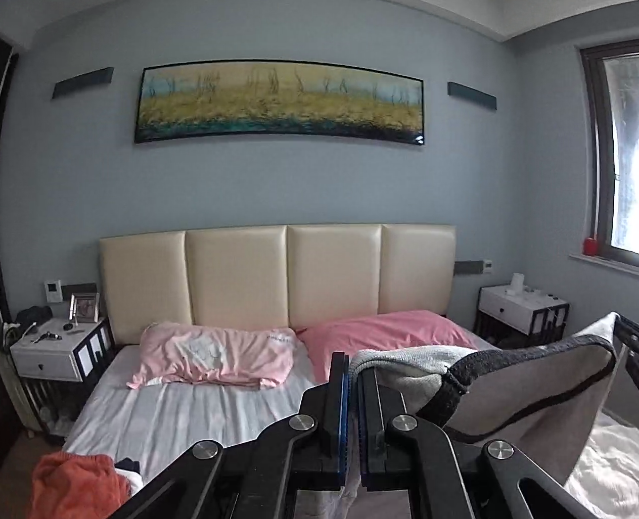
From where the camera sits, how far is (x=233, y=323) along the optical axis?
4.607 ft

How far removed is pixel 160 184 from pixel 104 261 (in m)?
0.446

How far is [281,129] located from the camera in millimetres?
1386

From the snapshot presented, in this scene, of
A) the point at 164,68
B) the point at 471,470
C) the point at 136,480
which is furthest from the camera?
the point at 164,68

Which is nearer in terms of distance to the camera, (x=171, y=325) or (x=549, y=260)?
(x=171, y=325)

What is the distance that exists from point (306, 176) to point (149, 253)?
2.678 feet

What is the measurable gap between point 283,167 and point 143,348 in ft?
3.356

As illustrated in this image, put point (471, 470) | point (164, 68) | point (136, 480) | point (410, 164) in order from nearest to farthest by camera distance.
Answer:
1. point (471, 470)
2. point (136, 480)
3. point (164, 68)
4. point (410, 164)

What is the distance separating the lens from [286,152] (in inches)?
55.78

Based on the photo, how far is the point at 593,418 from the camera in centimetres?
9.4

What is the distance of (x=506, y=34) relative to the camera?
1455 mm

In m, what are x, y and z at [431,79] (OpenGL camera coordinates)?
(0.625, 1.073, -1.520)

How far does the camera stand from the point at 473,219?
5.684ft

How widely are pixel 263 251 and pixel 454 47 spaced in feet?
5.676

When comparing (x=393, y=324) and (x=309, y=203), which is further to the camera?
(x=309, y=203)

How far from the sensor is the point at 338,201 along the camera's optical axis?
4.975 feet

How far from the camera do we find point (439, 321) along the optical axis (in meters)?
1.312

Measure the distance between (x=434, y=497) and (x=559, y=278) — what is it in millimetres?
2106

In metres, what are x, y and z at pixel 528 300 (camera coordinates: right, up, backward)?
(1.222, -0.227, -1.519)

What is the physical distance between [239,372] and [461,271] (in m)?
1.408

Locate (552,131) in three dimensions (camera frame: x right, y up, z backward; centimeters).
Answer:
(150.9, 89.5, -149.9)

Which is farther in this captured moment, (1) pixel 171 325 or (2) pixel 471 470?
(1) pixel 171 325

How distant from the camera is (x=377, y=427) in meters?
0.074
